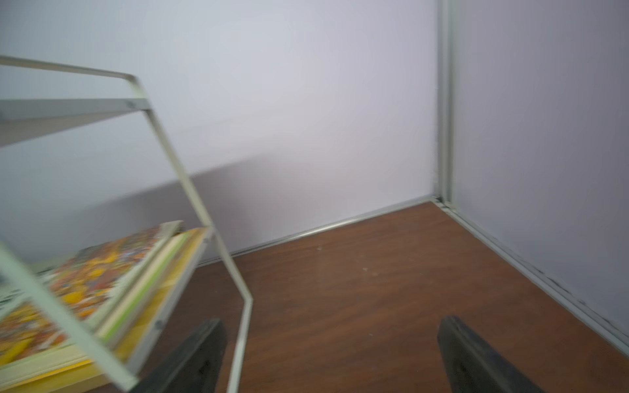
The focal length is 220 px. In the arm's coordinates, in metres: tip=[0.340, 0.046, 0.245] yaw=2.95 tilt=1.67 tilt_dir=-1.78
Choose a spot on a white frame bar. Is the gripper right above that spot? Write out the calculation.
White frame bar: at (62, 315)
Spot straight below the gripper: below the image
Offset right in the image ≈ -0.173 m
Offset up in the image ≈ 0.035 m
Image right, in the arm's axes = (cos(yaw), sin(yaw)) = (cos(2.95), sin(2.95)) = (-0.982, 0.190)
Image up, in the arm's axes = (-sin(yaw), cos(yaw)) = (-0.190, -0.982)
Move = offset right × image right + offset up × image up = -0.173 × (-0.982, 0.190) + 0.035 × (-0.190, -0.982) = (0.163, -0.067) m
Target = tip + move = (0.340, 0.046) + (0.163, -0.067) = (0.503, -0.021) m
Length of the move = √(0.163² + (-0.067)²) = 0.176 m
Lined up (within 0.02 m)? 0.176 ≥ 0.02, so no
